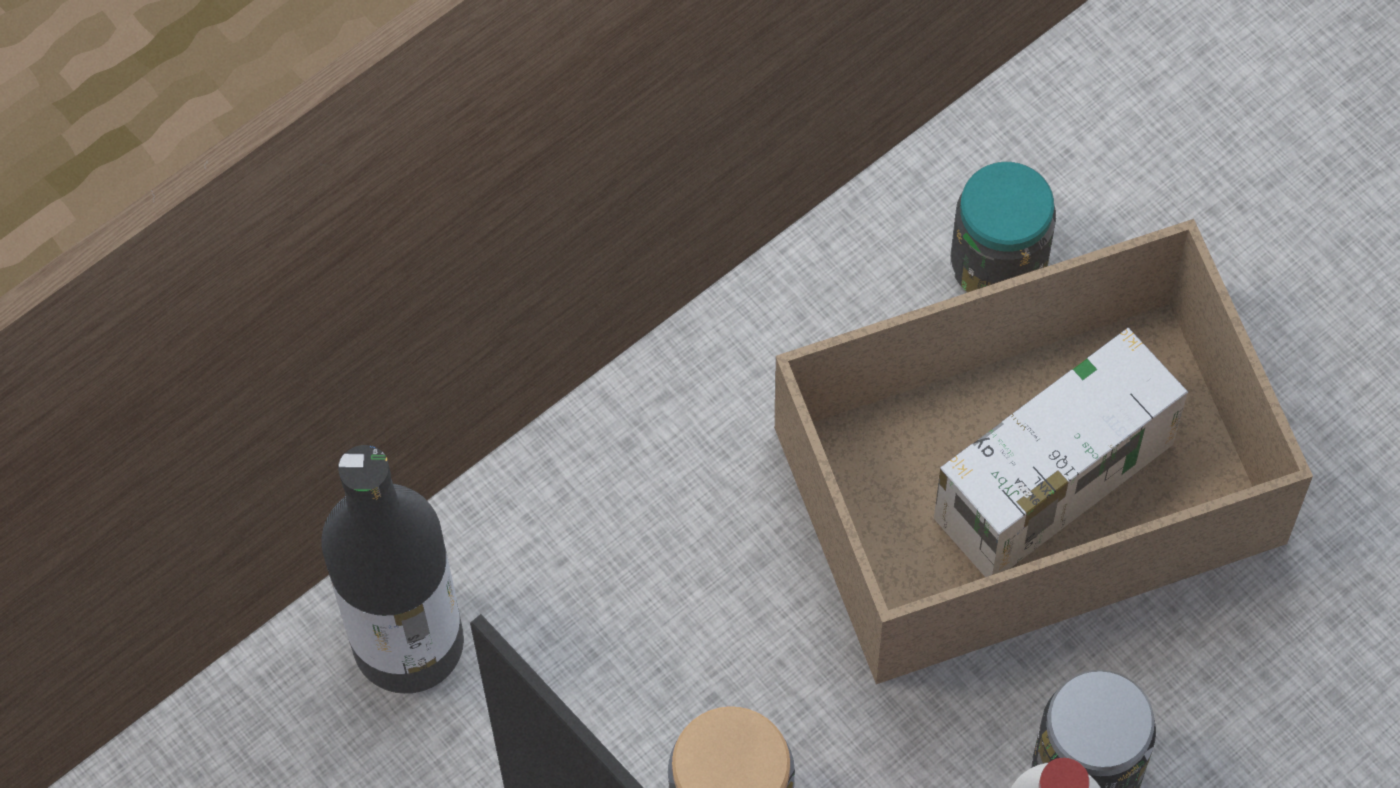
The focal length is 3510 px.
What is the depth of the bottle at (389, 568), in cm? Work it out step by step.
True size ≈ 7.4 cm
Endpoints: (331, 581), (446, 556)
Size in the image = sqrt((446 - 331)^2 + (581 - 556)^2) = 118 px
Depth = focal length * true size / size in the image = 3510 * 7.4 / 118 = 220.1 cm
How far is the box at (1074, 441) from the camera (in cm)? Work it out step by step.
True size ≈ 18.5 cm
Endpoints: (950, 536), (1168, 371)
Size in the image = sqrt((1168 - 950)^2 + (536 - 371)^2) = 273 px
Depth = focal length * true size / size in the image = 3510 * 18.5 / 273 = 237.9 cm
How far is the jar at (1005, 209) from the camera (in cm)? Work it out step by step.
True size ≈ 8.4 cm
Endpoints: (997, 282), (1011, 162)
Size in the image = sqrt((1011 - 997)^2 + (282 - 162)^2) = 121 px
Depth = focal length * true size / size in the image = 3510 * 8.4 / 121 = 243.7 cm
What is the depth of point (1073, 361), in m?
2.451
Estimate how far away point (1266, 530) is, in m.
2.354
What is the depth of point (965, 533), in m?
2.363
